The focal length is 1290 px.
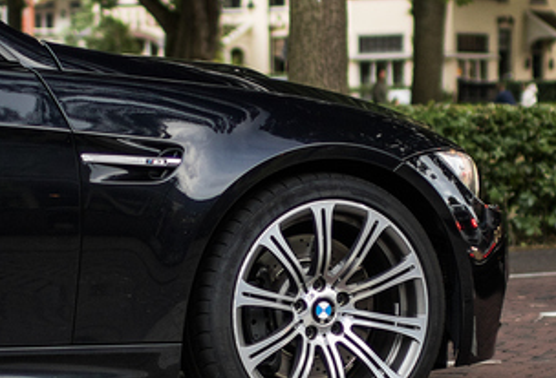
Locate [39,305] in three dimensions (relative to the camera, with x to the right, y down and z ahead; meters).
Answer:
(-0.69, 0.34, 3.77)

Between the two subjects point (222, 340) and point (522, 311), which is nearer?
point (222, 340)

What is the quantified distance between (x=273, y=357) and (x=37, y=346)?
2.48ft

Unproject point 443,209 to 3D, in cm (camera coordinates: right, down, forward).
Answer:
(55, 7, 426)

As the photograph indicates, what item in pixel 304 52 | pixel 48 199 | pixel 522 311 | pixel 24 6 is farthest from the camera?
pixel 24 6

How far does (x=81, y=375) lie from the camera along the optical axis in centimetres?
382

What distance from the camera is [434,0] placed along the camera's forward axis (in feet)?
76.0

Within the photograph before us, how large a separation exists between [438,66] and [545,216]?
491 inches

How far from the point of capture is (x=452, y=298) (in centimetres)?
430

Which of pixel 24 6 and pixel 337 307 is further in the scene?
pixel 24 6

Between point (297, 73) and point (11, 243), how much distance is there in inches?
289

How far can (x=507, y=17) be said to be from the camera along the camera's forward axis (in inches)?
2467

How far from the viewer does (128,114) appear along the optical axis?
12.8 ft

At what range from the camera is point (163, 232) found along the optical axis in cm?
384

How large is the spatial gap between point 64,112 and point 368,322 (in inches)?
45.8

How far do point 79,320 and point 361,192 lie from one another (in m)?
0.98

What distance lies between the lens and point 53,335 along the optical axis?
3795mm

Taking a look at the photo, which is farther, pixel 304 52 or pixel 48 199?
pixel 304 52

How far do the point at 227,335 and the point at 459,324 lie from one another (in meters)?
0.84

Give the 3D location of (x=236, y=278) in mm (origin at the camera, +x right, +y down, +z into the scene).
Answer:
(-124, 271, 3934)

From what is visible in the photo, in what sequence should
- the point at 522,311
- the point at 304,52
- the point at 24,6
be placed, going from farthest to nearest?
the point at 24,6 > the point at 304,52 > the point at 522,311

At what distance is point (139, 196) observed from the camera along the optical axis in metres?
3.83

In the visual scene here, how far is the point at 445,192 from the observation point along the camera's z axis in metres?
4.28
